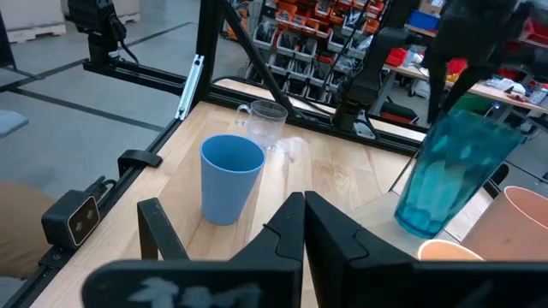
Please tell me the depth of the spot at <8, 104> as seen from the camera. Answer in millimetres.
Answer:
Looks like 1782 mm.
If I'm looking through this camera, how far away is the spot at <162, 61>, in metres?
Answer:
About 2.987 m.
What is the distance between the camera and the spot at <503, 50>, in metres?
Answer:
Looks like 0.282 m.
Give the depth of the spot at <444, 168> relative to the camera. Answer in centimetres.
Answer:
32.5 cm, roughly.
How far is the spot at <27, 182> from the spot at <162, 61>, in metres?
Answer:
About 2.014 m apart.
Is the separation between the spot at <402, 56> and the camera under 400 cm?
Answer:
yes
